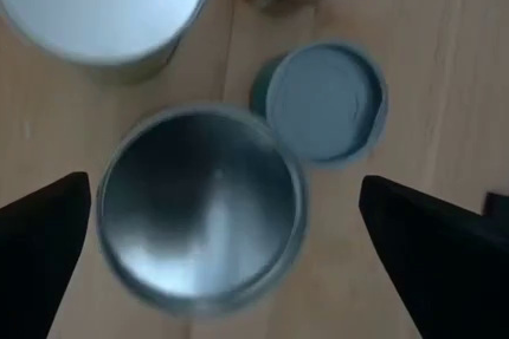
How far from the camera would you say the silver-topped cylindrical can is?
Options: 4.8 inches | 1.5 inches | 2.7 inches | 8.5 inches
Answer: 4.8 inches
Can you tell whether the silver-topped cylindrical can is broader than 5 inches?
Options: Yes | No
Answer: No
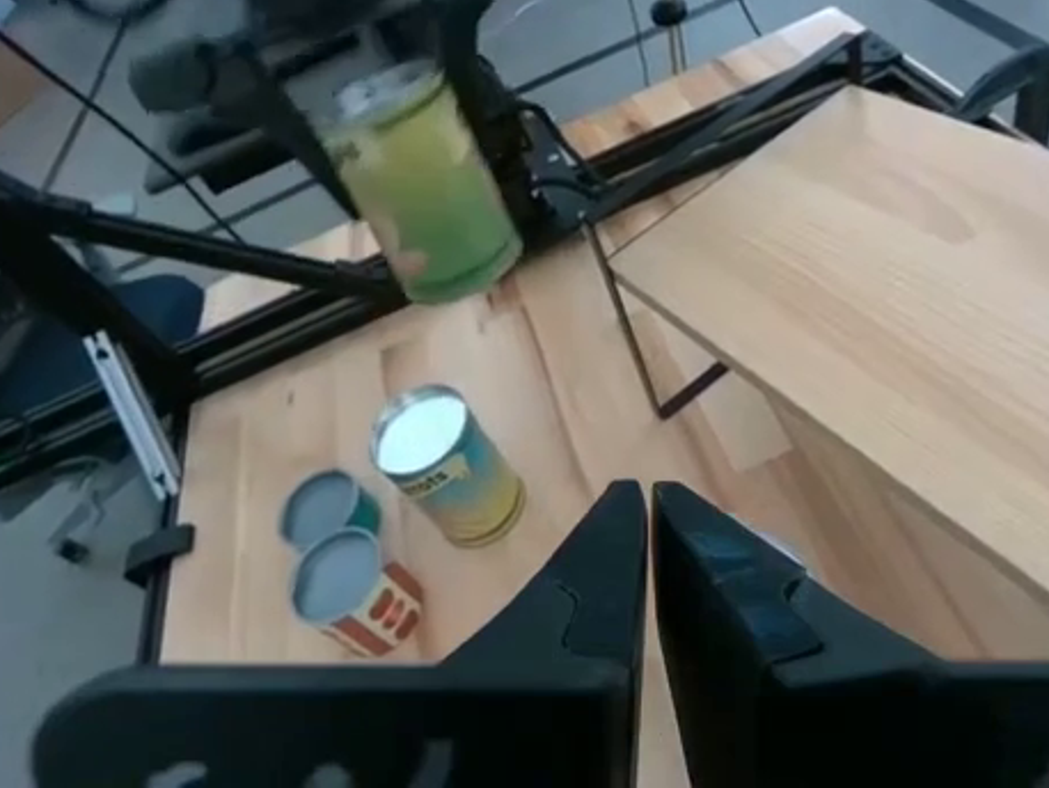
How far from the camera would you say the tall can is?
Options: 5.6 inches | 8.5 inches | 13.0 inches | 19.9 inches
Answer: 13.0 inches
Can you tell whether the tall can is broader than 1.7 inches?
Options: No | Yes
Answer: Yes
